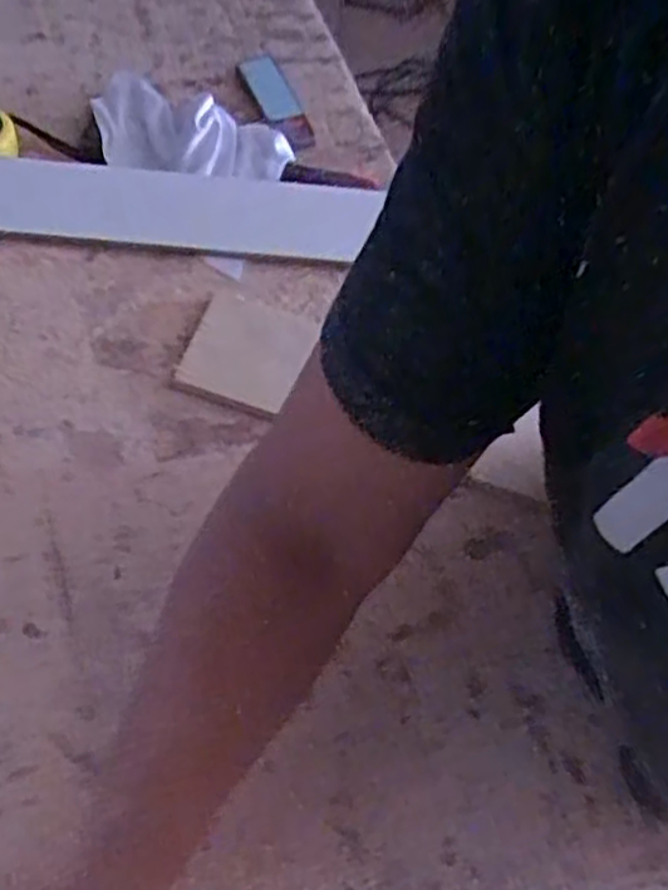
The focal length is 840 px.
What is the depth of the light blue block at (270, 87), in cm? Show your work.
Edge pixels: (249, 57), (289, 120)
True size ≈ 7.5 cm
Size in pixels = √((289 − 249)² + (120 − 57)²) = 75 px
Depth = focal length × true size / size in pixels = 840 × 7.5 / 75 = 84.0 cm
